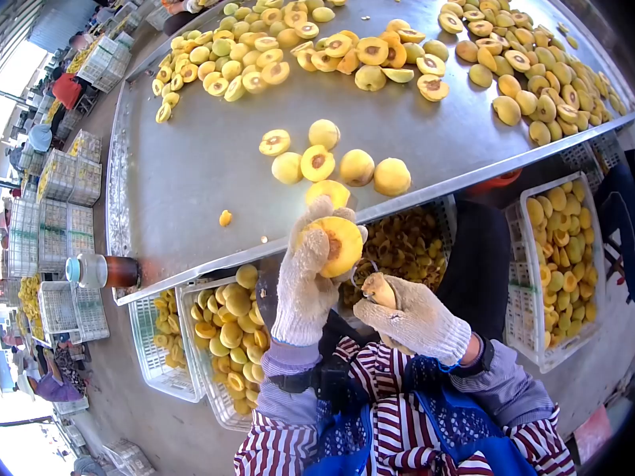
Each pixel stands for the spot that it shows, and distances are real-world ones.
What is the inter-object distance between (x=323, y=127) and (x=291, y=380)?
43.0 cm

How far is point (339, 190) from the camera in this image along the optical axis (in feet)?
1.36

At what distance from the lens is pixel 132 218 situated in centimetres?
65.3

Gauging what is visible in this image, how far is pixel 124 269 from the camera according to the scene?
0.57m

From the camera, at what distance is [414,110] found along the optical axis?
1.414ft

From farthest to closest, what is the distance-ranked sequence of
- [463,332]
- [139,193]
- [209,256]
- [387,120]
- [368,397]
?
[139,193], [209,256], [387,120], [368,397], [463,332]

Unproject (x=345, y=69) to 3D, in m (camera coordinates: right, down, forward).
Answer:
(0.069, -0.370, 0.443)

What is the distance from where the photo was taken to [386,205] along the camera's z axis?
0.39 meters

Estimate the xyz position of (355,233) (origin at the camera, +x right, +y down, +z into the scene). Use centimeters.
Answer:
(4.0, -0.4, 25.4)

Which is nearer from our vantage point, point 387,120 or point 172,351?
point 387,120

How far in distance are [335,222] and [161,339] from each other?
103.0 centimetres

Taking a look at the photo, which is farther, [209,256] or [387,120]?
[209,256]

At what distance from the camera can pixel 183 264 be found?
550 mm

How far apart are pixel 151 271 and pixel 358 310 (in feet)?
2.06

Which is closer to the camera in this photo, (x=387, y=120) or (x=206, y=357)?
(x=387, y=120)

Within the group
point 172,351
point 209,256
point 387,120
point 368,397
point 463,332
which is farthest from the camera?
point 172,351

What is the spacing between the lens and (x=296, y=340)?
0.873ft

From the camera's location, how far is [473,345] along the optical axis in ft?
0.69

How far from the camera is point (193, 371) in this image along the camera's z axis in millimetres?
674

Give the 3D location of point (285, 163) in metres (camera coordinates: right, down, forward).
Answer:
(-0.062, -0.148, 0.465)

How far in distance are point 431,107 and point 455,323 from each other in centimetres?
42.4

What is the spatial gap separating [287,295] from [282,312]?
0.03 meters

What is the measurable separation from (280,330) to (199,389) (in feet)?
2.27
